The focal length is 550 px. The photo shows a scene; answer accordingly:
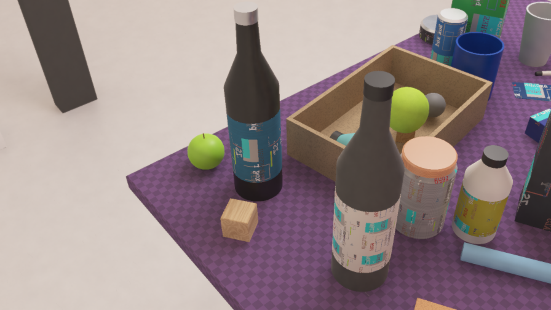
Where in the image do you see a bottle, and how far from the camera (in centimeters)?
(483, 197), 71.2 centimeters

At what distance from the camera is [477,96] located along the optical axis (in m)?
0.906

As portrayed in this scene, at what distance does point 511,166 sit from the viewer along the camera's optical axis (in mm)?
886

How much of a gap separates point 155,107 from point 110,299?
3.084 feet

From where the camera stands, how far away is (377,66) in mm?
1017

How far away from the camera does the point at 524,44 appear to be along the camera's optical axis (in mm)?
1088

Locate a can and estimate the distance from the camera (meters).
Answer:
[447,34], 0.999 meters

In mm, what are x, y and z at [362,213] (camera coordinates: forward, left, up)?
(621, -98, -65)

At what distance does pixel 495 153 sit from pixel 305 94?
1.429ft

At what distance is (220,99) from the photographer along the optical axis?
233.0cm

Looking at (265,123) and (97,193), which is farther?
(97,193)

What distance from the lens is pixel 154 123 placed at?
221.9 cm

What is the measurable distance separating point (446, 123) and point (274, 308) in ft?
1.283

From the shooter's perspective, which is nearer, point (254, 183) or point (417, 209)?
point (417, 209)

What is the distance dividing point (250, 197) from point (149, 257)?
0.966 meters

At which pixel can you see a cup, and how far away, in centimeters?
[536, 35], 105.5 centimeters

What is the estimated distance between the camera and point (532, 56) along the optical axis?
1089 mm

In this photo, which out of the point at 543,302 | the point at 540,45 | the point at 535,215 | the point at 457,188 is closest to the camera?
the point at 543,302

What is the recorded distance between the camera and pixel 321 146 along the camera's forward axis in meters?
0.849

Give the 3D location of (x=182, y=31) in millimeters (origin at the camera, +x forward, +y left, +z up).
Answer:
(2794, 471, 623)
